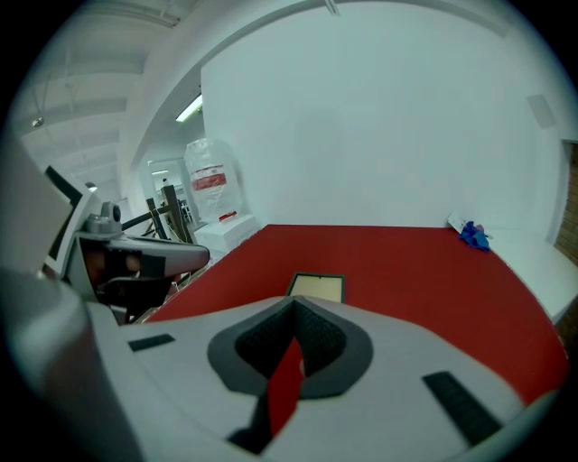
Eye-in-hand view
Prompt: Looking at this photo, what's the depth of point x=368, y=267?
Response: 39.4 centimeters

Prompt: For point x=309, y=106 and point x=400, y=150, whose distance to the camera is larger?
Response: point x=309, y=106

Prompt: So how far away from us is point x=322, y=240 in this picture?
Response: 60.0 centimeters

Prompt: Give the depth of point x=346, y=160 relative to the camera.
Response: 58.4 centimeters

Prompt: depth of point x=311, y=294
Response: 32.8 centimeters

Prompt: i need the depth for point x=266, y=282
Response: 40.5 centimeters

